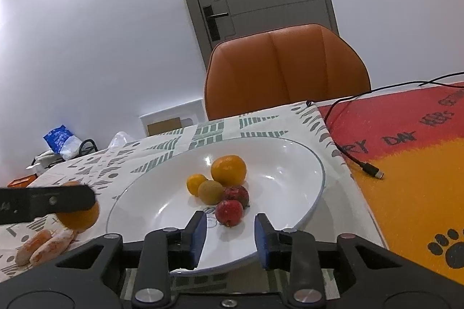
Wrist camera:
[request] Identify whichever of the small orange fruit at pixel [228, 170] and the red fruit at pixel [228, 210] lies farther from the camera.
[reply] the small orange fruit
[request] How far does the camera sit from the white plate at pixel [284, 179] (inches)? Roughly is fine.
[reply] 10 in
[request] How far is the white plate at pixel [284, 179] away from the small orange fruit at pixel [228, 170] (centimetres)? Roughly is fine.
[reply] 6 cm
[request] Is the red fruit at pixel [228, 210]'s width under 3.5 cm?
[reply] yes
